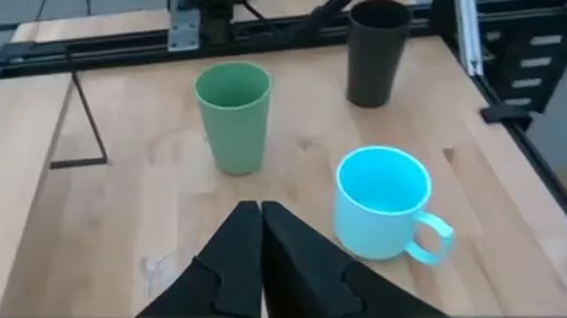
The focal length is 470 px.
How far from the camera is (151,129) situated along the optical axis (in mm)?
642

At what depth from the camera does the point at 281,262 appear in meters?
0.083

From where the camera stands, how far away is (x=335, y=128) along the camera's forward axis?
647 millimetres

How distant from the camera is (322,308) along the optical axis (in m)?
0.064

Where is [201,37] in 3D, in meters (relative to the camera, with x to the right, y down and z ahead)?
(-0.137, -0.203, 0.764)

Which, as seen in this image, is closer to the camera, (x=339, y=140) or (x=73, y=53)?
(x=339, y=140)

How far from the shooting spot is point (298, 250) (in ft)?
0.263

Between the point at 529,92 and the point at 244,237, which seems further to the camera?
the point at 529,92

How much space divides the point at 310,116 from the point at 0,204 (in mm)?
414

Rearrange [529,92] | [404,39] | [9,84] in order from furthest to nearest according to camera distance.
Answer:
[529,92] > [404,39] > [9,84]

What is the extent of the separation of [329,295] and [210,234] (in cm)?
47.1

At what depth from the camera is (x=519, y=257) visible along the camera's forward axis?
1.680 ft

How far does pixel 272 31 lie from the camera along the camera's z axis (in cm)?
77.9

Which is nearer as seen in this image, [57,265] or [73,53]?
[57,265]

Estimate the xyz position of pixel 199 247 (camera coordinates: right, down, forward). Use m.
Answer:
(-0.093, 0.097, 0.511)

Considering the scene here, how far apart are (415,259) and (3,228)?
1.286ft

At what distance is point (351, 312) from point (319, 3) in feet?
2.836

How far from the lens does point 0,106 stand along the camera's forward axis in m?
0.451

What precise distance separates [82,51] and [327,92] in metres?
0.413

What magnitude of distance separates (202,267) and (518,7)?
2.929ft

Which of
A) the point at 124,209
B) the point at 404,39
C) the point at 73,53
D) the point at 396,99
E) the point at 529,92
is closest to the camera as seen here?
the point at 124,209

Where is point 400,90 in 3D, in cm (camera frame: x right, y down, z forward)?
(16.5, -9.9, 70.2)

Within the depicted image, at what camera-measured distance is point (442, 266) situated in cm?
50.4
